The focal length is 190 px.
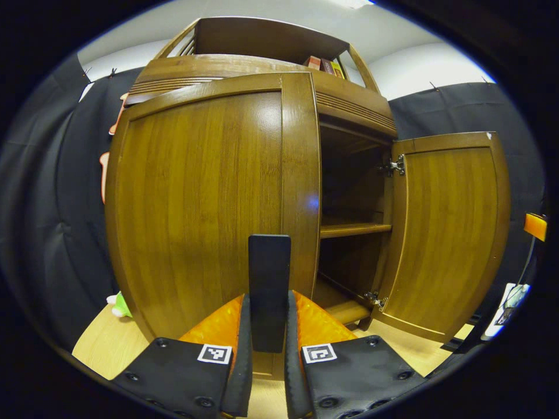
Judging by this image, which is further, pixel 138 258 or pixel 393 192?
pixel 393 192

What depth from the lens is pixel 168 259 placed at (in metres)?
0.185

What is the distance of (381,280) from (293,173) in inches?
17.34

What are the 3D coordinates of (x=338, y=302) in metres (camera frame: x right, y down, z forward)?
(0.178, 0.305, 0.463)

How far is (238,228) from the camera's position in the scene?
0.180 metres

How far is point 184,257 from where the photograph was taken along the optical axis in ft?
0.604

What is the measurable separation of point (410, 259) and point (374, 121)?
371mm

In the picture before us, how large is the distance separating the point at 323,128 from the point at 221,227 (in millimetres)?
301

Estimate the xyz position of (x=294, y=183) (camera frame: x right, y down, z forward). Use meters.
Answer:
(0.014, -0.027, 0.166)

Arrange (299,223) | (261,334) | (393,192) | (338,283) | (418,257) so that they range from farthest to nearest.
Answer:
(338,283) > (393,192) > (418,257) > (299,223) > (261,334)

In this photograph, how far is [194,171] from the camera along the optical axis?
179 millimetres

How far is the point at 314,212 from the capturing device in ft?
0.537

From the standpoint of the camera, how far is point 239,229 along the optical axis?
0.180 metres

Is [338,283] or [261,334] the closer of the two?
[261,334]

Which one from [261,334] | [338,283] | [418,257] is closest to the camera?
[261,334]

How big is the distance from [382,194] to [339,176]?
0.658 ft

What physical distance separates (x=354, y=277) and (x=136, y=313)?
22.30 inches

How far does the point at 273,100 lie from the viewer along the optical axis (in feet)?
0.550

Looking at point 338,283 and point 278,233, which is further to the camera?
point 338,283

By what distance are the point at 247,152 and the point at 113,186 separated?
0.198 metres

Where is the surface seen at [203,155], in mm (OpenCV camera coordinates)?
(-79, -65, 177)

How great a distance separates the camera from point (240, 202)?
0.587ft

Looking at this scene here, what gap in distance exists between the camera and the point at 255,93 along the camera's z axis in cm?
16.8
